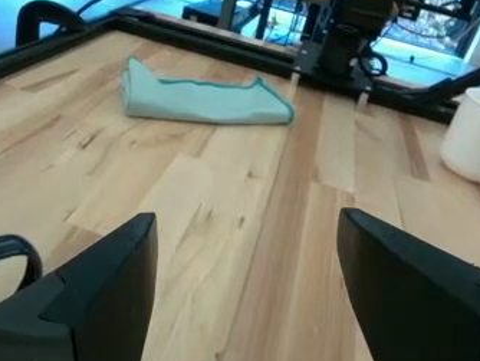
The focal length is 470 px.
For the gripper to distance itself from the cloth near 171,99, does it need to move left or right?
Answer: Right.
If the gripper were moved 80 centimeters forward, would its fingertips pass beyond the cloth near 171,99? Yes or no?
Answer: Yes.
